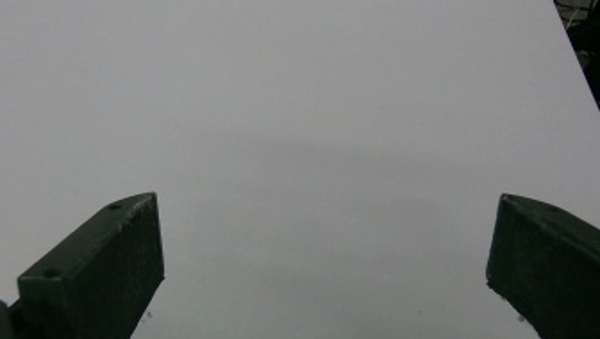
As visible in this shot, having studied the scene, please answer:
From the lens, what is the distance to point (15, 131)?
0.173m

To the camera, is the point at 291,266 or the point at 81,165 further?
the point at 81,165

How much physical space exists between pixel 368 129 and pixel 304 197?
5.0cm

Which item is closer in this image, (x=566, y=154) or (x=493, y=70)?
(x=566, y=154)

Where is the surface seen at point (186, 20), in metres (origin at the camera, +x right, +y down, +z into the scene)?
(-0.069, -0.090, 0.237)

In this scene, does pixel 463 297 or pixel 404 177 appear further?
pixel 404 177

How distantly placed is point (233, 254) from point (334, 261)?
0.037m

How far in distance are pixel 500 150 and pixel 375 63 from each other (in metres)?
0.080

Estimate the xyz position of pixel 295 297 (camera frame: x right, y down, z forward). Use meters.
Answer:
(-0.002, 0.043, 0.129)

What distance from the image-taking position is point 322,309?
12.7 cm

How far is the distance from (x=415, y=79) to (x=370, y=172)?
0.236ft

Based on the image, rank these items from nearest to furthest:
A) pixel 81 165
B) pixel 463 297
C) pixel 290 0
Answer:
pixel 463 297 < pixel 81 165 < pixel 290 0

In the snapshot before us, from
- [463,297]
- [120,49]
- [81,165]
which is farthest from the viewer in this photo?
[120,49]

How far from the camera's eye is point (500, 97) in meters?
0.202

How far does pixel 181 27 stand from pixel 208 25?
16 mm

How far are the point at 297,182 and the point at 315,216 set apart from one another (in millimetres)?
18

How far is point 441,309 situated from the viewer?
0.129m

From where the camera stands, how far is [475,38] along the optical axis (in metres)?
0.236

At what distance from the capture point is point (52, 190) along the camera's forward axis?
0.153 meters

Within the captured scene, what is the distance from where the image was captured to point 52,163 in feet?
0.530

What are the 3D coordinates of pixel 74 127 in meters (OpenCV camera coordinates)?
(-0.104, -0.019, 0.175)

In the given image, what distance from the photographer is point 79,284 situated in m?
0.059

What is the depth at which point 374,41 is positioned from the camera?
9.03 inches
